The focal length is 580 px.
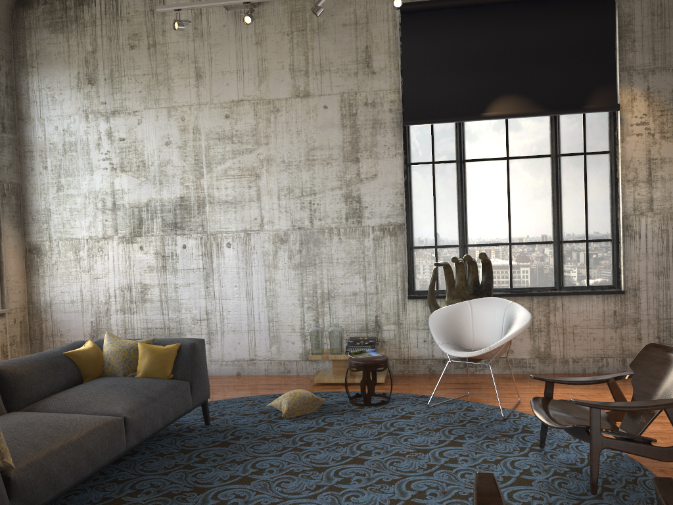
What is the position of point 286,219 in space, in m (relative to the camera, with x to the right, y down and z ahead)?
(-0.63, -0.65, 7.39)

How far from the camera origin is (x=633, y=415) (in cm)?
407

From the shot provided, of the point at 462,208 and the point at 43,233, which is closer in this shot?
the point at 462,208

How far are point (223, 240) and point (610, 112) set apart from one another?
4950mm

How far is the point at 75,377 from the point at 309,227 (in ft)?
11.4

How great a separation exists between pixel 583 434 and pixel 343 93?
499 centimetres

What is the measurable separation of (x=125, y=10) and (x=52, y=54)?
117 centimetres

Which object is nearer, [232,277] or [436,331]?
[436,331]

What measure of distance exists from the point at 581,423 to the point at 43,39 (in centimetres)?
793

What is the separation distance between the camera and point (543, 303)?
6.96 metres

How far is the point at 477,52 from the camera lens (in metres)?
6.94

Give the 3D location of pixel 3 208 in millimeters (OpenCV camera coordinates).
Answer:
(-4341, -824, 7597)

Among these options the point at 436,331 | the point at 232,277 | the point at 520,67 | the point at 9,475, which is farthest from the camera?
the point at 232,277

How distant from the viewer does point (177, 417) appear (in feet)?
15.4

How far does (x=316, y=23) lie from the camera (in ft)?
23.7

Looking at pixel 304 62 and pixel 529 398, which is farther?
pixel 304 62

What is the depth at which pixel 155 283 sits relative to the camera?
25.2 feet

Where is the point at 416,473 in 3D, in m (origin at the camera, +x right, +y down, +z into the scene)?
(0.55, 1.40, 4.04)

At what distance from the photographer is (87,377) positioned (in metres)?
4.85

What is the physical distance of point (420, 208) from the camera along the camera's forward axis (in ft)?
23.7

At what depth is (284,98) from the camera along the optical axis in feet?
24.1

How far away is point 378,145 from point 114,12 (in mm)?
3922

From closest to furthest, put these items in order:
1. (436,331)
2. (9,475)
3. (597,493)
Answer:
(9,475)
(597,493)
(436,331)
